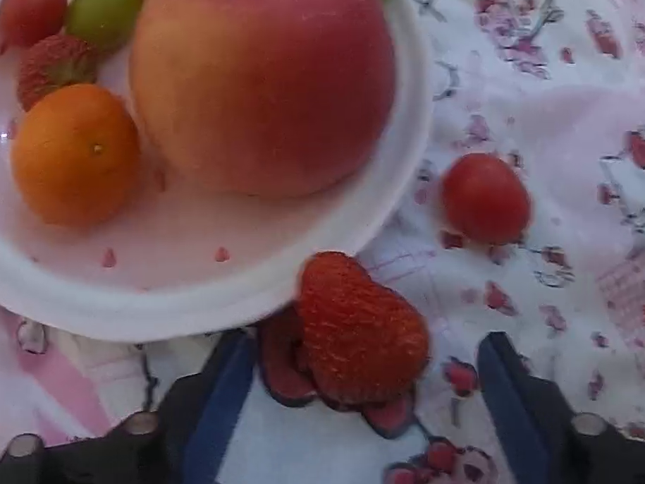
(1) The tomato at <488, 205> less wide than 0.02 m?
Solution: no
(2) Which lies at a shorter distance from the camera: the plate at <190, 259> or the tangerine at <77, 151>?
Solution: the tangerine
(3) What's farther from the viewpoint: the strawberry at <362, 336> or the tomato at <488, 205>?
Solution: the tomato
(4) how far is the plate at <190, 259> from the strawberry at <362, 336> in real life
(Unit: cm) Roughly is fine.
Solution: around 6 cm
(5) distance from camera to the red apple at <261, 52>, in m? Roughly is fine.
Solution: around 0.09 m
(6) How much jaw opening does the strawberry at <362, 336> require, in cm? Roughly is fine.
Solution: around 3 cm
